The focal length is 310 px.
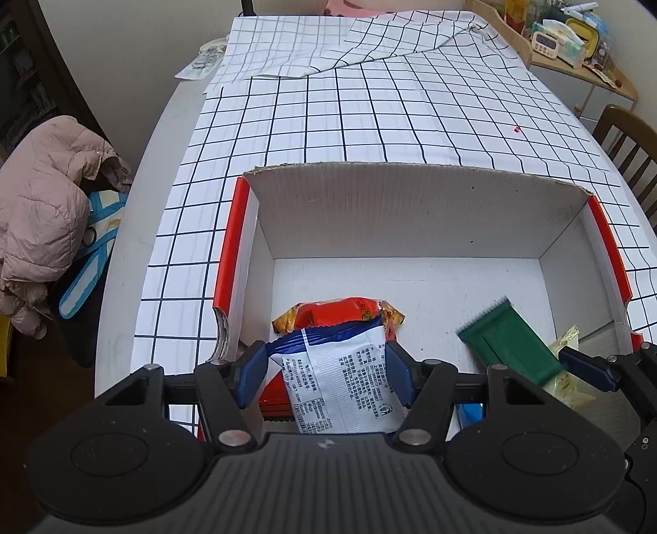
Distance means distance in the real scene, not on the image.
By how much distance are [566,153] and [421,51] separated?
1.196 feet

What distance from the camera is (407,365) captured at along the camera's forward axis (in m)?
0.112

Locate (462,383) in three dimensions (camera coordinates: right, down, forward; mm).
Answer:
(45, 36, 90)

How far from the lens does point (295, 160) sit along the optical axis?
348 millimetres

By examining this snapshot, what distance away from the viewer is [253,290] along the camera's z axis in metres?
0.211

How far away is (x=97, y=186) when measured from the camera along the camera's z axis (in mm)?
721

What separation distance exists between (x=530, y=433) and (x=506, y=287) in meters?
0.244

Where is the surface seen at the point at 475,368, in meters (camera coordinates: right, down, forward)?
(0.126, 0.080, 0.228)

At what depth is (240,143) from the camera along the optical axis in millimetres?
373

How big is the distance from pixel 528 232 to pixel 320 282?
0.198 meters

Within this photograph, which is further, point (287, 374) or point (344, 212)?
point (344, 212)

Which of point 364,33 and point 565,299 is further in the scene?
point 364,33

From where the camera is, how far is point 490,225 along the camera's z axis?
23.1cm

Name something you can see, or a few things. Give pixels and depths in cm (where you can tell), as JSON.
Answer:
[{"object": "pink jacket", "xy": [41, 206]}, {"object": "checked tablecloth", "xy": [370, 103], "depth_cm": 40.1}, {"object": "red snack bag", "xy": [333, 310], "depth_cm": 18.8}, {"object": "wooden chair", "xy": [624, 119]}, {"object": "white cardboard box", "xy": [411, 214], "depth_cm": 22.5}]

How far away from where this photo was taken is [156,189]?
0.347 meters

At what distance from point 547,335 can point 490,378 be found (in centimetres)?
21.9

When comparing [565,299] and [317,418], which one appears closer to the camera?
[317,418]

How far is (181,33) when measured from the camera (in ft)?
1.967
